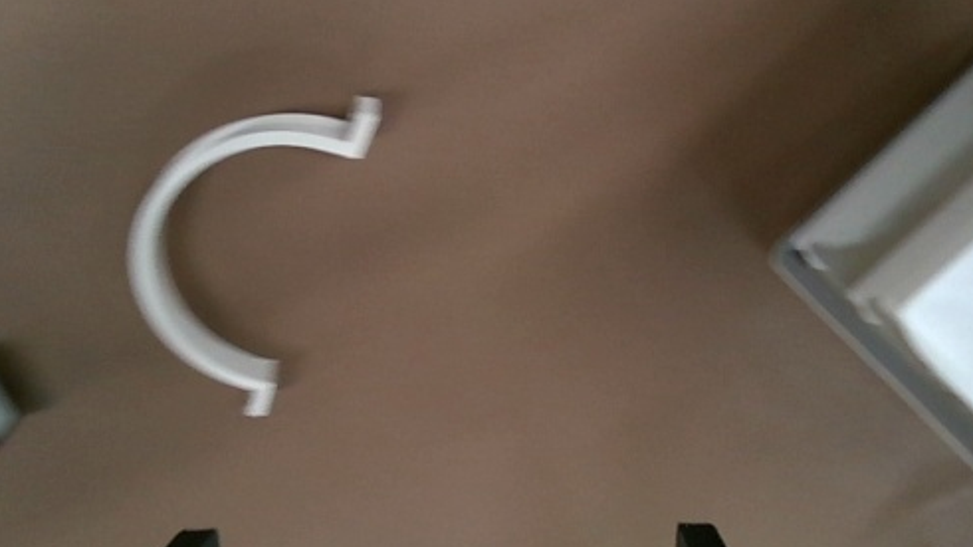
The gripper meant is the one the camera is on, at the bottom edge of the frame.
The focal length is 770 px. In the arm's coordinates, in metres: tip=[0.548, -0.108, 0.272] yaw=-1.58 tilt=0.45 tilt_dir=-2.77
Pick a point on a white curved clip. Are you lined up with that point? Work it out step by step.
White curved clip: at (325, 133)
Spot straight below the gripper: (384, 118)
Gap right in the image ≈ -0.030 m
Gap up in the image ≈ 0.000 m
Image right, in the arm's axes = (cos(yaw), sin(yaw)) = (cos(-1.58), sin(-1.58)) = (-0.009, -1.000)
Image up, in the arm's axes = (-sin(yaw), cos(yaw)) = (1.000, -0.009)
Move = gap right * image right + gap up * image up = -0.030 * (-0.009, -1.000) + 0.000 * (1.000, -0.009) = (0.000, 0.030) m
Goal = tip + move = (0.548, -0.108) + (0.000, 0.030) = (0.548, -0.078) m
Length of the move = sqrt(0.000^2 + 0.030^2) = 0.030 m
Lined up (within 0.02 m)? 0.030 >= 0.02, so no
